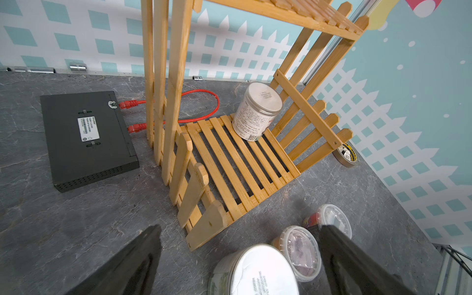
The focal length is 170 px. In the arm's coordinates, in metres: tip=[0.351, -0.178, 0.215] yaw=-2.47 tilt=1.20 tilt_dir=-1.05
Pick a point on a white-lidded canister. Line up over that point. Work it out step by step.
White-lidded canister: at (261, 105)
Where the gripper would land: (188, 269)
Error right in the image ≈ 0.080 m
Error up in the image ≈ 0.245 m
Image right, in the arm's axes = (cos(yaw), sin(yaw)) = (cos(-2.47), sin(-2.47)) = (-0.783, -0.622)
Image up, in the arm's axes = (-sin(yaw), cos(yaw)) = (0.622, -0.783)
Move = error right × image right + error up × image up = 0.080 × (-0.783, -0.622) + 0.245 × (0.622, -0.783) = (0.090, -0.242) m
Goal = tip + move = (0.351, -0.178) + (0.090, -0.242) = (0.441, -0.420) m
Distance to move = √(0.090² + (-0.242)²) = 0.258 m
Lined up to begin with (within 0.02 m)? 0.258 ≥ 0.02, so no
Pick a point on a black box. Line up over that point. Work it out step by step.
Black box: at (91, 150)
Where the gripper would land: (188, 269)
Error right in the image ≈ -0.177 m
Error up in the image ≈ 0.131 m
Image right, in the arm's axes = (cos(yaw), sin(yaw)) = (cos(-2.47), sin(-2.47)) = (-0.783, -0.622)
Image up, in the arm's axes = (-sin(yaw), cos(yaw)) = (0.622, -0.783)
Move = error right × image right + error up × image up = -0.177 × (-0.783, -0.622) + 0.131 × (0.622, -0.783) = (0.220, 0.008) m
Goal = tip + move = (0.351, -0.178) + (0.220, 0.008) = (0.571, -0.170) m
Distance to move = √(0.220² + 0.008²) = 0.220 m
Lined up to begin with (within 0.02 m)? 0.220 ≥ 0.02, so no
